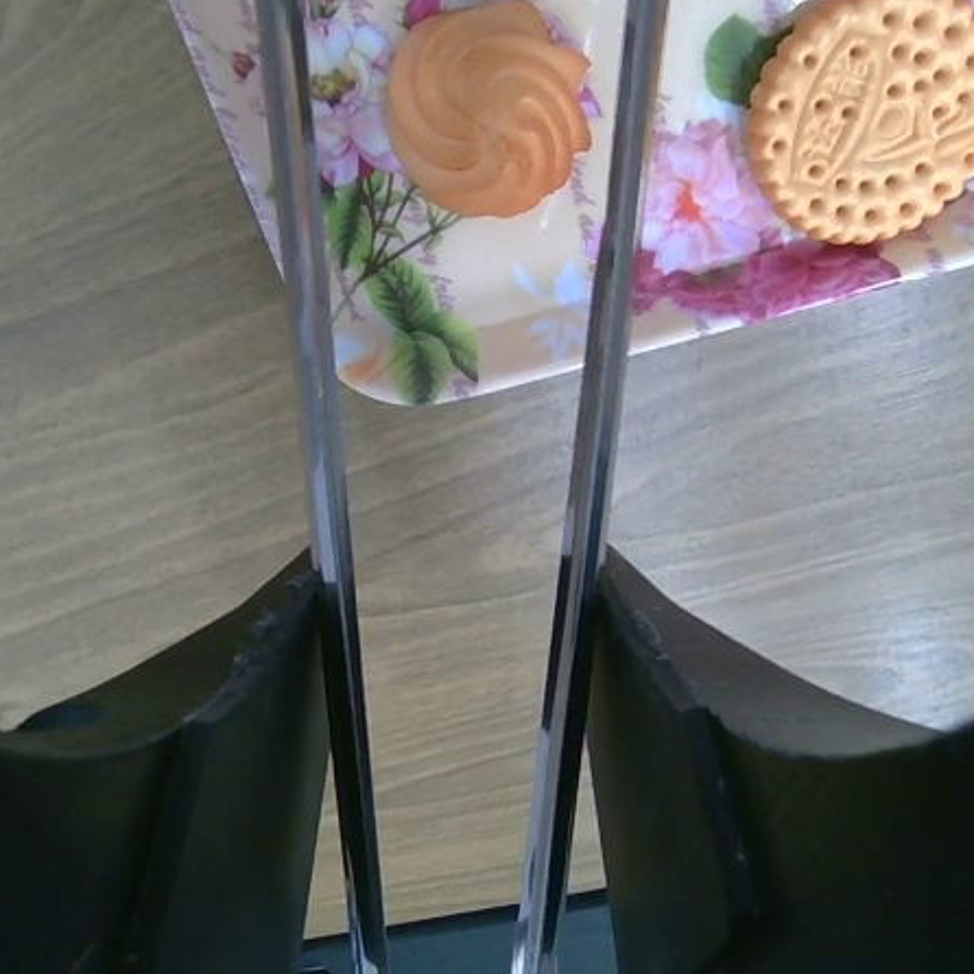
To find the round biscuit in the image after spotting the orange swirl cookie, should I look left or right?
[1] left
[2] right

2

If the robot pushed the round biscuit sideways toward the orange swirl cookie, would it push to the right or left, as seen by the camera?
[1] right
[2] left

2

